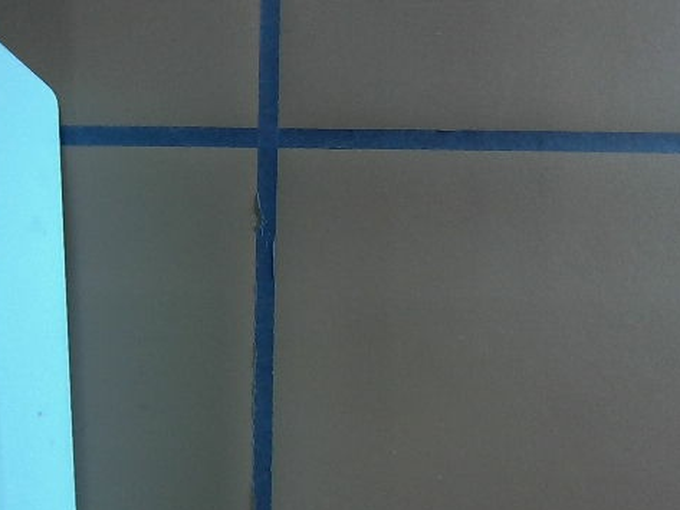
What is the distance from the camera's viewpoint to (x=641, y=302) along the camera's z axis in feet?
1.12

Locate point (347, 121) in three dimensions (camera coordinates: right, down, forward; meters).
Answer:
(0.004, -0.068, 0.341)

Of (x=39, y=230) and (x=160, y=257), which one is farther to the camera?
(x=160, y=257)

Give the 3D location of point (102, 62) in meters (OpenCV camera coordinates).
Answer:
(-0.120, -0.098, 0.340)

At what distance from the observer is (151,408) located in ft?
1.11

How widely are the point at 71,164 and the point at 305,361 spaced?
0.16 meters

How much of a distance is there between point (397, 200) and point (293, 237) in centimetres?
5.6

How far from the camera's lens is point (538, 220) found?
34.1 cm

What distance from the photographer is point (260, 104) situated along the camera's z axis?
0.34 meters

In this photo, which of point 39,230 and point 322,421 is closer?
point 39,230

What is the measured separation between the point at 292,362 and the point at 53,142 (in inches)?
6.35

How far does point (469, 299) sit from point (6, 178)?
0.722 ft

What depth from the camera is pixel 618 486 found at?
34.0cm

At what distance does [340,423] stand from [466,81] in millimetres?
186

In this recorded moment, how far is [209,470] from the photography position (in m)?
0.34

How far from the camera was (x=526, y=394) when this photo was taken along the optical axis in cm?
34.1

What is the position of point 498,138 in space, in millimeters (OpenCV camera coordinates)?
(80, -59, 341)

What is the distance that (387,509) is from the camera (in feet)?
1.11

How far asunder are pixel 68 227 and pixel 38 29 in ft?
0.33

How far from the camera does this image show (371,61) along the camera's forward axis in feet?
1.12
